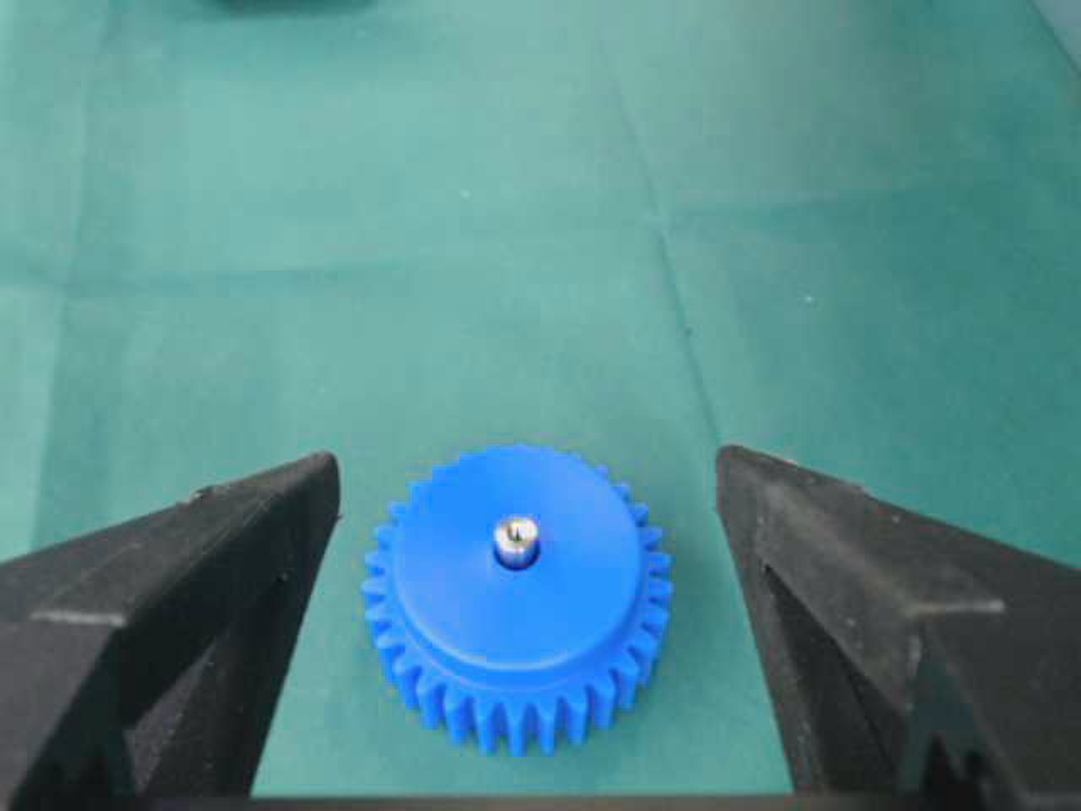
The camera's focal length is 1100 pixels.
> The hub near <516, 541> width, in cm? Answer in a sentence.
Edge to edge, the hub near <516, 541> spans 1.2 cm.
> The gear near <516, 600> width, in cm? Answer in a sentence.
Edge to edge, the gear near <516, 600> spans 8.3 cm.
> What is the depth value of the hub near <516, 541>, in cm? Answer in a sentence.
The estimated depth of the hub near <516, 541> from the camera is 29.0 cm.
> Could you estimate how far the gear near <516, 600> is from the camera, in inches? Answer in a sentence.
The depth of the gear near <516, 600> is 11.2 in.
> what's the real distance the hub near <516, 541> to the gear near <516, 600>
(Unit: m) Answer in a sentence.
A string stretched from the hub near <516, 541> to the gear near <516, 600> would measure 0.016 m.
